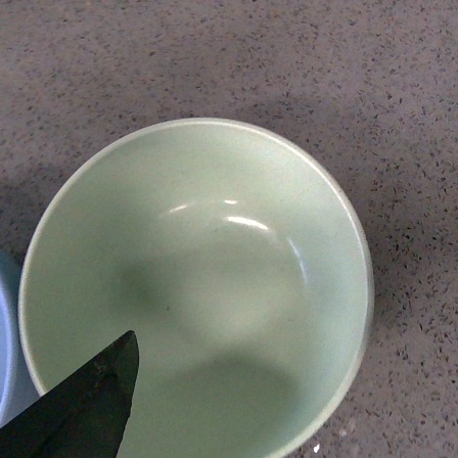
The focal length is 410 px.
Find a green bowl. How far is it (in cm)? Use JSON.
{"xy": [203, 237], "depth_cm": 19.7}
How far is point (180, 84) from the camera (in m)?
0.217
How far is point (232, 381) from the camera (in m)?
0.183
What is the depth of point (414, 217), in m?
0.191
